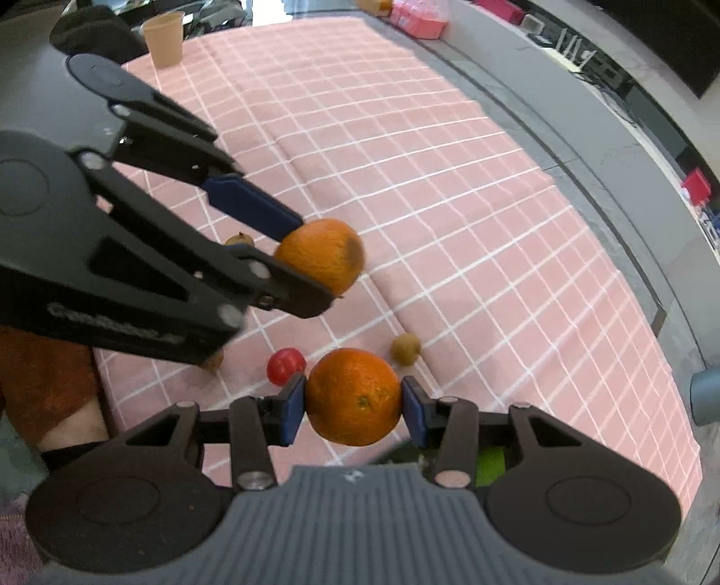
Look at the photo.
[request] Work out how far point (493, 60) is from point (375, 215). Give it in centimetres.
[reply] 168.4 centimetres
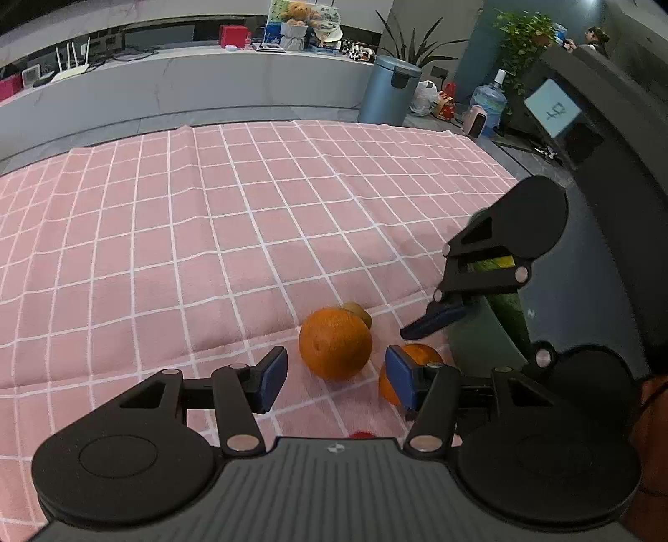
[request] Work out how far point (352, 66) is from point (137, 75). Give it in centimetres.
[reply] 109.9 centimetres
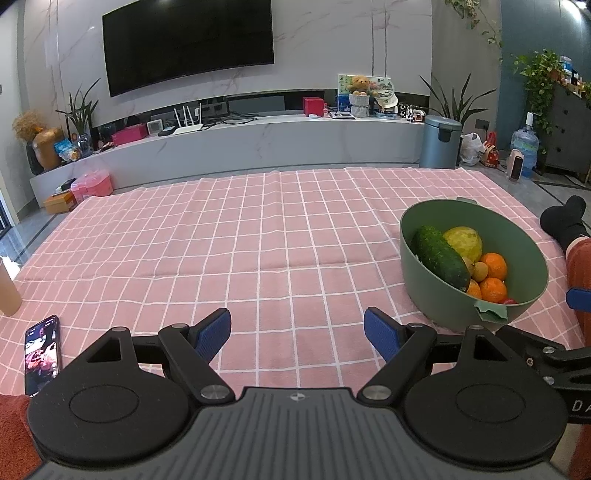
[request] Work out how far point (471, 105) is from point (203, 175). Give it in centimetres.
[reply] 218.2 centimetres
